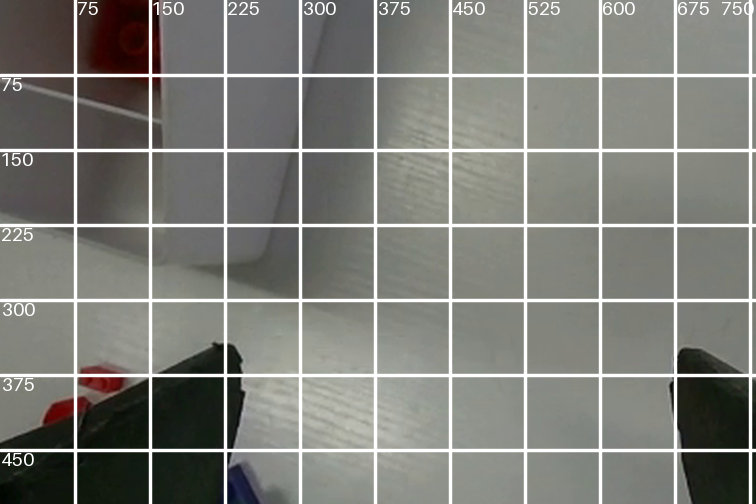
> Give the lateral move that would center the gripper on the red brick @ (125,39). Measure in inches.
left 5.7 in
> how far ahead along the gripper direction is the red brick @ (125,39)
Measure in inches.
7.5 in
